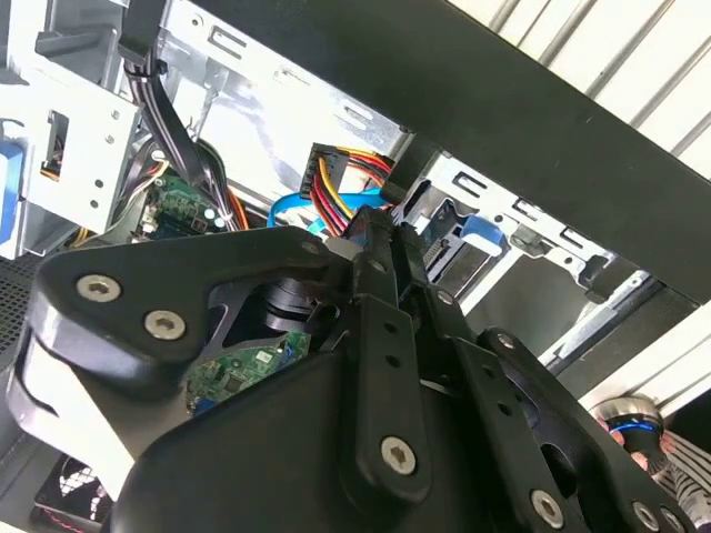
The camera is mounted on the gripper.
Q1. Need depth of the point at column 616, row 499 from the camera. (Unit: centimeters) Digits only.
A1. 8.3

Q2. What's the depth to the point at column 566, row 393, in centimeters? Digits only.
A2. 11.1

Q3. What's the spatial distance between the point at column 184, row 194 and the point at column 616, row 499, in centimeters? Digits only.
A3. 32.2

Q4. Can you tell how far the point at column 563, row 307 is from the camera, in centimeters? Digits only.
A4. 20.9

Q5. How far from the camera would you say the point at column 184, row 194 is, in centimeters? Digits only.
A5. 33.3

Q6. what is distance of the point at column 334, row 391 to the camera
(Unit: centimeters) Digits only.
A6. 8.2

